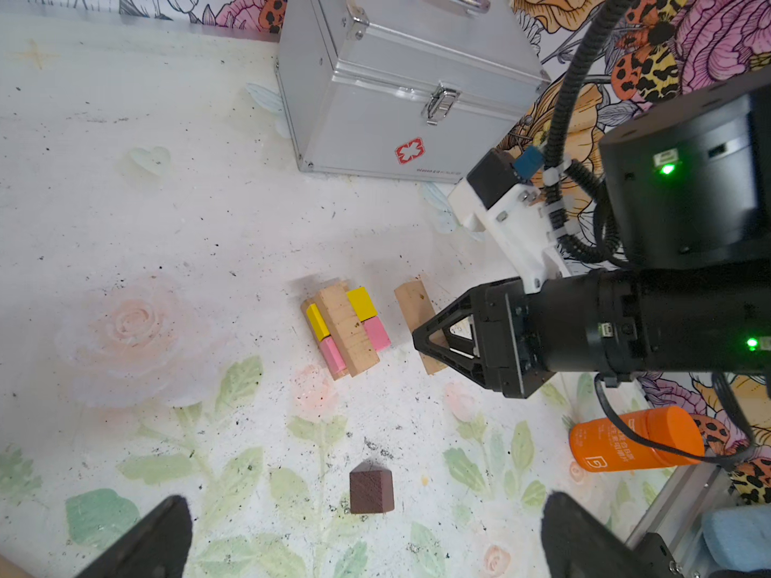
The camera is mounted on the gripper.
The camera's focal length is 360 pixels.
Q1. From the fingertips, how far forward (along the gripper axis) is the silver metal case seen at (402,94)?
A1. Roughly 34.8 cm.

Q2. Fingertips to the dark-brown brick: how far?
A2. The fingertips are 22.1 cm from the dark-brown brick.

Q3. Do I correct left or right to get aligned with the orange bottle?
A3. From what I can see, right.

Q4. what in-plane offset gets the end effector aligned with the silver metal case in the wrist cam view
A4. The offset is 3.8 cm right and 10.5 cm up.

